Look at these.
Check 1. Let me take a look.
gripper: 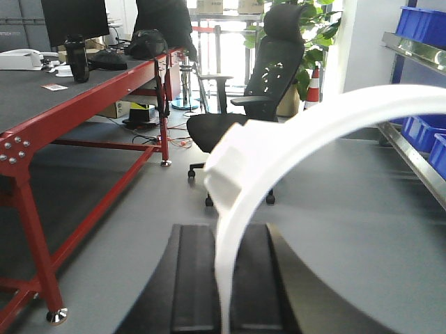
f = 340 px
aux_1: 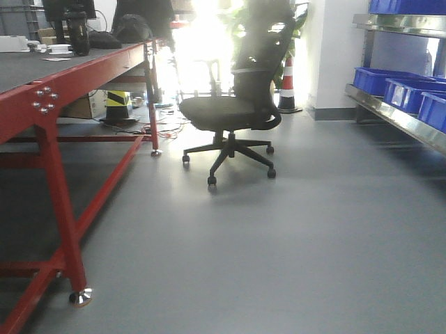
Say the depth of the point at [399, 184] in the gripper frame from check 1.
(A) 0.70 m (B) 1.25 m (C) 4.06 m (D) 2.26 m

(D) 2.26 m

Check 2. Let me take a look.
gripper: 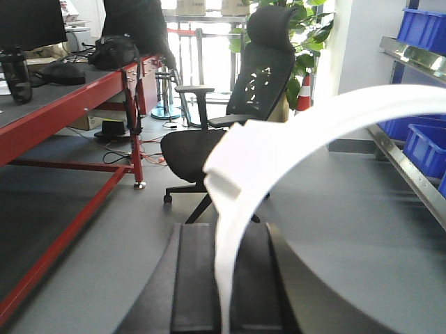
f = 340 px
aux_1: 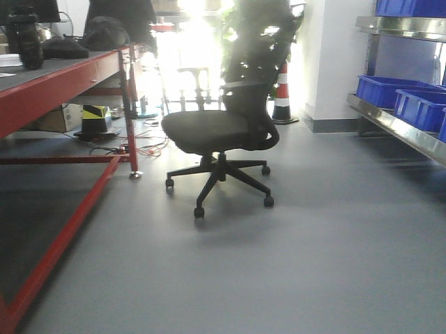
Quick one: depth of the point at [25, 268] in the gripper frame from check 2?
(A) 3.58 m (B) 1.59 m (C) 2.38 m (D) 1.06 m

(B) 1.59 m

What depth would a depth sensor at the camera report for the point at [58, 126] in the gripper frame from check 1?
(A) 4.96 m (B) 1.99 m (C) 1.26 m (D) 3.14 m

(C) 1.26 m

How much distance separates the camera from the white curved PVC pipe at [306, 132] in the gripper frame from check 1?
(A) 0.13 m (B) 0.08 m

(B) 0.08 m

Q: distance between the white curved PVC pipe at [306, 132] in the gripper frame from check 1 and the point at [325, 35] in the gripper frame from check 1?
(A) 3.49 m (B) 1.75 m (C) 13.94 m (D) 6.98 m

(A) 3.49 m

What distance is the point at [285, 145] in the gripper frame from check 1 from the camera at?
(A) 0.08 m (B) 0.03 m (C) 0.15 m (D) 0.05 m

(A) 0.08 m

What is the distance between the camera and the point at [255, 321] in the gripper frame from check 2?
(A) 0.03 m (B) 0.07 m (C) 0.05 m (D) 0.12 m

(B) 0.07 m

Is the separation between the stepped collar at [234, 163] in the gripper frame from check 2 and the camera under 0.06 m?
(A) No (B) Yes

(A) No

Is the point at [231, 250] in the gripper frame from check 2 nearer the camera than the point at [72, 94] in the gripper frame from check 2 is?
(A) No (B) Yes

(B) Yes

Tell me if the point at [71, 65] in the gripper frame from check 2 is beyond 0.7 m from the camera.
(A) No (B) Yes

(B) Yes

